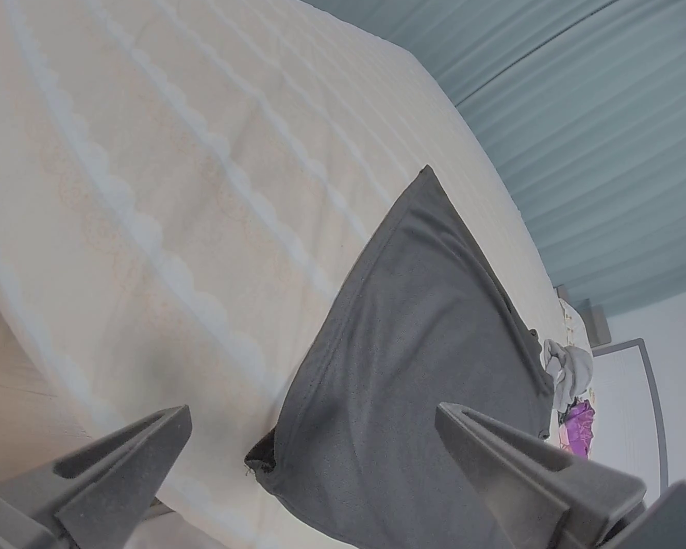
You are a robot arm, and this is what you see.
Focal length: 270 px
**Distance of pixel [474, 284] from the lens?
[a] 0.738 m
[b] 0.378 m
[c] 0.193 m
[d] 0.099 m**
[b]

**Which has the lower depth value, pixel [296, 458] or pixel [405, 255]?
[a] pixel [296, 458]
[b] pixel [405, 255]**
[a]

**From where the camera is, is pixel [290, 327] the more distant one compared to pixel [310, 84]?
[a] Yes
[b] No**
[b]

**Of pixel [249, 143] and pixel [160, 405], which sits deeper in the scene?
[a] pixel [160, 405]
[b] pixel [249, 143]**
[b]

**What is the Euclidean distance between pixel [310, 84] and pixel [249, 143]?
[a] 0.106 m
[b] 0.168 m**
[b]

**How far are pixel [290, 327] and pixel [405, 255] from each other?
[a] 0.153 m
[b] 0.250 m
[c] 0.093 m
[d] 0.057 m**
[a]

